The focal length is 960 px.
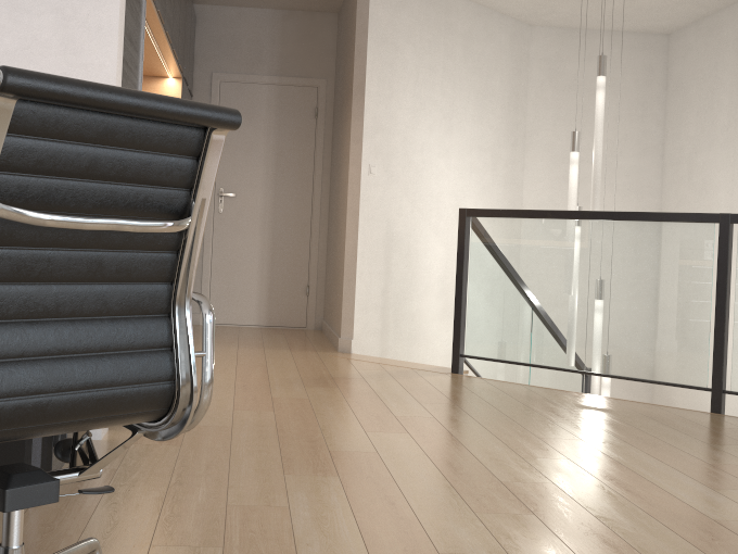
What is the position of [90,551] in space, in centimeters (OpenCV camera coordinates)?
(-56, 55, 193)

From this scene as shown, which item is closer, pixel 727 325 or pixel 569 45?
pixel 727 325

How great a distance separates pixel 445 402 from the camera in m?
4.81

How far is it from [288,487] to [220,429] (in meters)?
0.88

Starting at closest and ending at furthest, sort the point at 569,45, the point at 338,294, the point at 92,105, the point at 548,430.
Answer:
the point at 92,105
the point at 548,430
the point at 338,294
the point at 569,45

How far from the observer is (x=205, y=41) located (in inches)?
314

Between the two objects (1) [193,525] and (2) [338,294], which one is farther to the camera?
(2) [338,294]

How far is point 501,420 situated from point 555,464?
823 millimetres

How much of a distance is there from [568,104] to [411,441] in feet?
17.3

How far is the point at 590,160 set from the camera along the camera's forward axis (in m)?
8.44

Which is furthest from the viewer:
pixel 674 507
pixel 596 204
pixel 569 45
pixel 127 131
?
pixel 569 45

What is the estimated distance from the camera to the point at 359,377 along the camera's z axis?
550 cm

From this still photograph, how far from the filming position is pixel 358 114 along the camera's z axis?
260 inches

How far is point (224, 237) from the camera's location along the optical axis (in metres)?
8.06

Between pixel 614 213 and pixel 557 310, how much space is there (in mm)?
636

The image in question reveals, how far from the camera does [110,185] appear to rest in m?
1.53

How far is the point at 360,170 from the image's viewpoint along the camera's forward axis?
6.59 m

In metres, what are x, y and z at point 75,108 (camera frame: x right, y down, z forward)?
(-0.44, -0.25, 1.42)

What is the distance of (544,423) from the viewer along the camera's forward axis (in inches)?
173

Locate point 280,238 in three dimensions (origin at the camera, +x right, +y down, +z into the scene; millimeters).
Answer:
(-751, -327, 8123)

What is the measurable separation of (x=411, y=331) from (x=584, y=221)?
2096 millimetres

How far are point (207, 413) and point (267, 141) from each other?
4.30 metres

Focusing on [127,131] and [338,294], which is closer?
[127,131]
